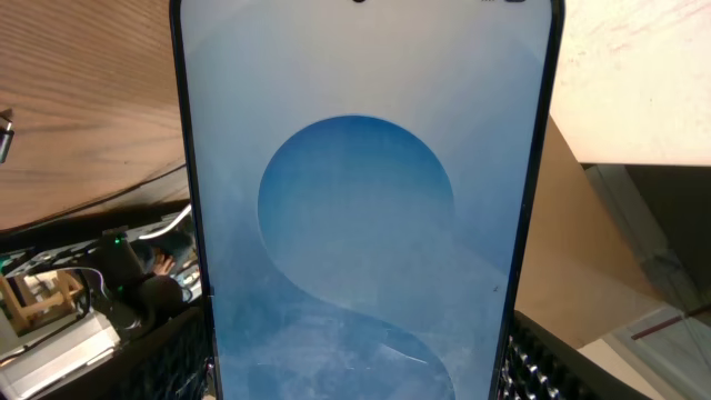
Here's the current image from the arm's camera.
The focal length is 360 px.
If I'm looking through this camera, how far away is the cardboard box near column 578, row 267?
About 88 centimetres
what is distance of the spot at column 448, row 147 to the camera
About 7 centimetres
What's the distance to the spot at column 643, row 111 from the camera position?
About 56 centimetres
is the spot at column 274, row 346 more distant from the lens than the spot at column 216, row 26
Write 1 for yes and 0 for no.
1
quick q: the spot at column 3, row 167 farther from cam than the spot at column 391, row 209? Write 1 for yes and 0 for no.
1
How far does the camera sit from the spot at column 208, row 347?
About 9 centimetres
